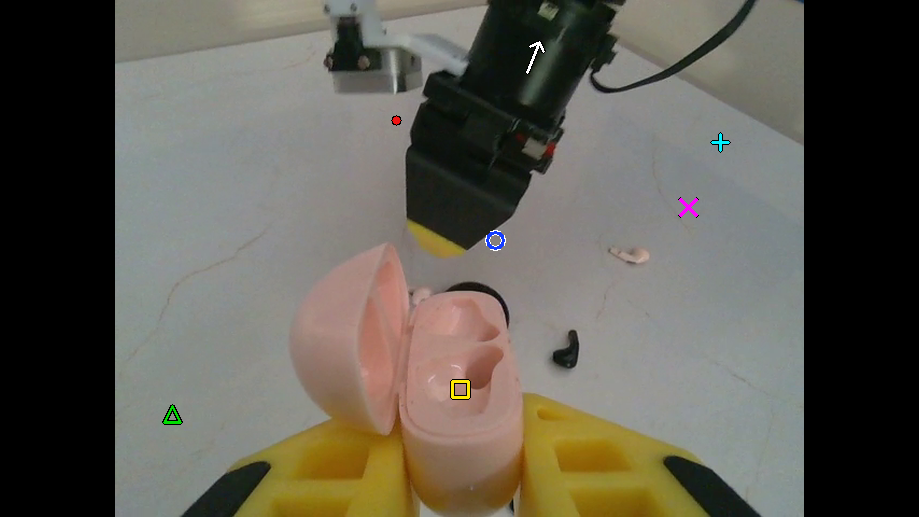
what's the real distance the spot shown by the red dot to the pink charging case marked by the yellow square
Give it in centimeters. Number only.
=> 40.2
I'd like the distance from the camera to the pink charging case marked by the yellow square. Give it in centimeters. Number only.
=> 7.4
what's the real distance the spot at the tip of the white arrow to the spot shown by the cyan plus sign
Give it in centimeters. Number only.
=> 45.6
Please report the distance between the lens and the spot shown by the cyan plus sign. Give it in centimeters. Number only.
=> 52.8
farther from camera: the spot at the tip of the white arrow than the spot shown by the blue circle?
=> nope
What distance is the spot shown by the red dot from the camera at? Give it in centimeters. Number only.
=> 43.5
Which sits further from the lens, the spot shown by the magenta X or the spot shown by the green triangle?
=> spot shown by the magenta X
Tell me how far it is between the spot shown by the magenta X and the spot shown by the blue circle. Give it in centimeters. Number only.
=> 21.9
